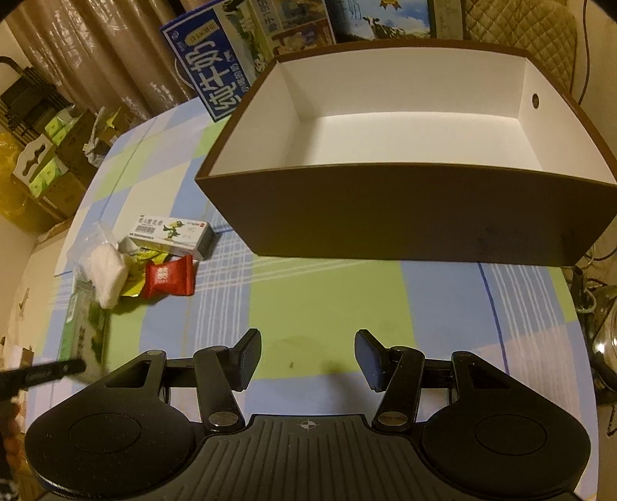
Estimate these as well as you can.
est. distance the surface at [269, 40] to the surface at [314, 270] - 42.0 cm
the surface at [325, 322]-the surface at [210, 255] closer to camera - the surface at [325, 322]
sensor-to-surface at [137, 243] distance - 35.1 cm
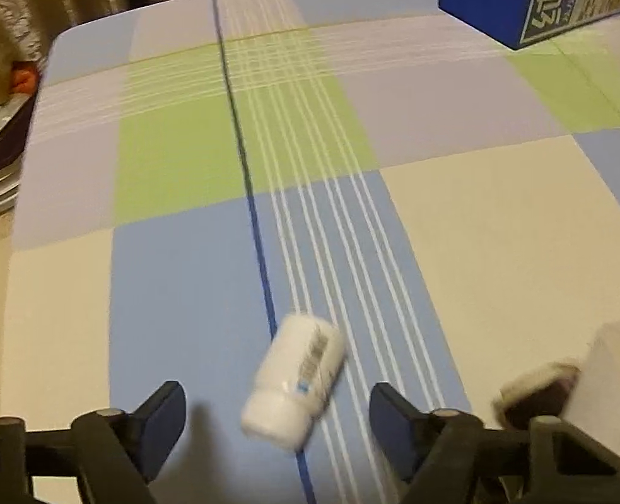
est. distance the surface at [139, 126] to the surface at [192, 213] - 9.0 cm
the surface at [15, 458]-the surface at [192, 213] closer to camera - the surface at [15, 458]
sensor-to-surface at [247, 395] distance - 18.3 cm
